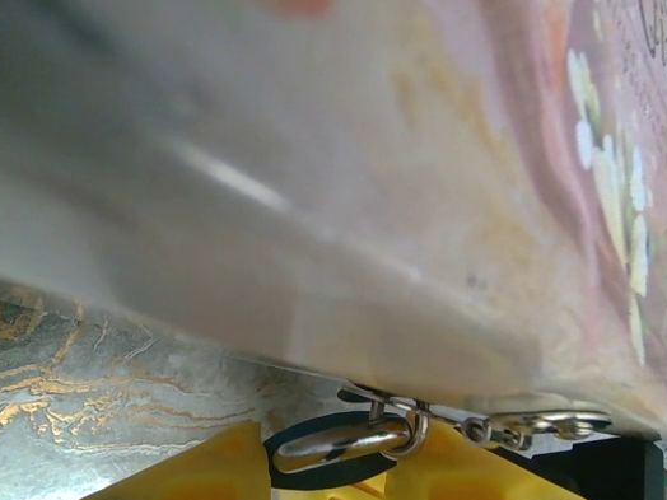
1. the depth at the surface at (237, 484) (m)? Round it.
0.07
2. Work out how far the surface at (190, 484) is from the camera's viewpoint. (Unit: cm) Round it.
7
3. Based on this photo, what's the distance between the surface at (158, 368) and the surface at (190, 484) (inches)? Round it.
3
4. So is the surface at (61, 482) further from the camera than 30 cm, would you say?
Nope
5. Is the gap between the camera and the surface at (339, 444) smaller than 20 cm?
Yep
